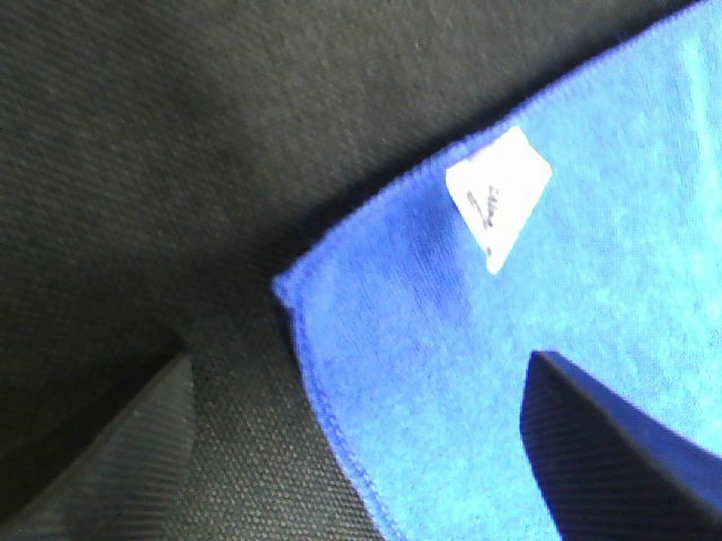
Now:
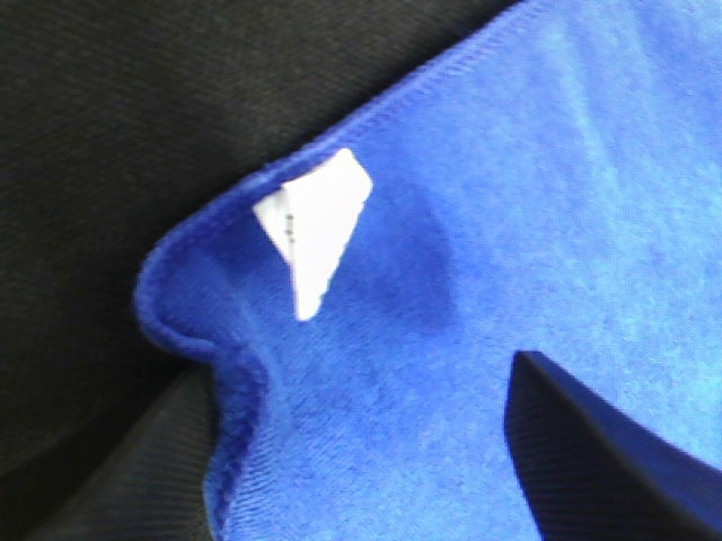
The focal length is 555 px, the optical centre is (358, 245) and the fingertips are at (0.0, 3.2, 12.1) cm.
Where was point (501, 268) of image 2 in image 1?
[619, 246]
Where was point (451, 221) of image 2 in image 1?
[586, 200]
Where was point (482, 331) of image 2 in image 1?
[597, 300]
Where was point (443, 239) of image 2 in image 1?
[578, 215]
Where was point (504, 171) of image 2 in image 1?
[635, 162]
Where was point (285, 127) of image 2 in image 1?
[470, 105]
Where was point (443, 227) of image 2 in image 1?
[579, 204]
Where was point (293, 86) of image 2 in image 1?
[480, 70]
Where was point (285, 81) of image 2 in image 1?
[474, 66]
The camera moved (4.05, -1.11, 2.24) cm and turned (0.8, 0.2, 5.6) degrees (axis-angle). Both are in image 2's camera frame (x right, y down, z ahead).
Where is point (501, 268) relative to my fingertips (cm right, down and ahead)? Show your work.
In image 1: (619, 246)
Lens distortion: small
With the camera's turn undone = (619, 246) rotated by (-0.8, -0.2, -5.6) degrees = (616, 228)
Parallax in x = 616 - 501 = 115 px
Pixels from centre = 616 - 358 = 258 px
Depth = (focal length · move right - pixels from centre · move ahead) / parallax = (555 · 4.05 - 258 · 2.24) / 115 = (2247.75 - 577.92) / 115 = 1669.83 / 115 = 14.5 cm
Right of the camera = (x - centre x) · depth / focal length = (501 - 358) · 14.5 / 555 = 3.7 cm
Down from the camera = (y - centre y) · depth / focal length = (268 - 245) · 14.5 / 555 = 0.6 cm
From the fingertips = (right, down, depth) - fingertips = (3.7, 0.6, 14.5) - (0.0, 3.2, 12.1) = (3.7, -2.6, 2.4) cm
Is that point where the fingertips would close? no
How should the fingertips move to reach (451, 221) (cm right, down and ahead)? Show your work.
In image 1: (586, 200)
Lens distortion: small
With the camera's turn undone = (586, 200) rotated by (-0.8, -0.2, -5.6) degrees = (578, 186)
Parallax in x = 578 - 451 = 127 px
Pixels from centre = 578 - 358 = 220 px
Depth = (focal length · move right - pixels from centre · move ahead) / parallax = (555 · 4.05 - 220 · 2.24) / 127 = (2247.75 - 492.8) / 127 = 1754.95 / 127 = 13.8 cm
Right of the camera = (x - centre x) · depth / focal length = (451 - 358) · 13.8 / 555 = 2.3 cm
Down from the camera = (y - centre y) · depth / focal length = (221 - 245) · 13.8 / 555 = -0.6 cm
From the fingertips = (right, down, depth) - fingertips = (2.3, -0.6, 13.8) - (0.0, 3.2, 12.1) = (2.3, -3.8, 1.7) cm
Is that point where the fingertips would close? no
